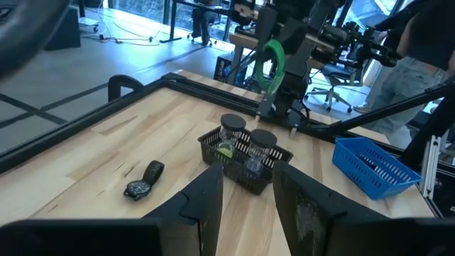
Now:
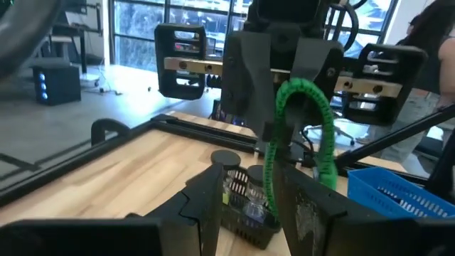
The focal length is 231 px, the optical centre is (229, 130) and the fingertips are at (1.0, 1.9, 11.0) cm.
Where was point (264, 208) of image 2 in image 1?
[261, 164]
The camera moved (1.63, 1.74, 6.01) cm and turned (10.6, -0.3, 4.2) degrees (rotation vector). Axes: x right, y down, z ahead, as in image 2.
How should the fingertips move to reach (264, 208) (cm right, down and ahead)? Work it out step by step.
Match in image 1: (261, 164)
Lens distortion: small
With the camera's turn undone = (261, 164) rotated by (-10.6, 0.3, -4.2) degrees = (268, 207)
Shift in x = 268 − 264 = 4 px, too small to triangulate
Depth by eye ≈ 34.0 cm
Right of the camera = (x − centre x) × depth ÷ focal length = (264 − 229) × 34.0 ÷ 231 = 5.2 cm
Down from the camera = (y − centre y) × depth ÷ focal length = (208 − 130) × 34.0 ÷ 231 = 11.5 cm
Offset = (right, down, depth) − fingertips = (5.2, 11.5, 34.0) − (1.0, 1.9, 11.0) = (4.2, 9.6, 23.0) cm
If I closed now, would that point be between the fingertips? no
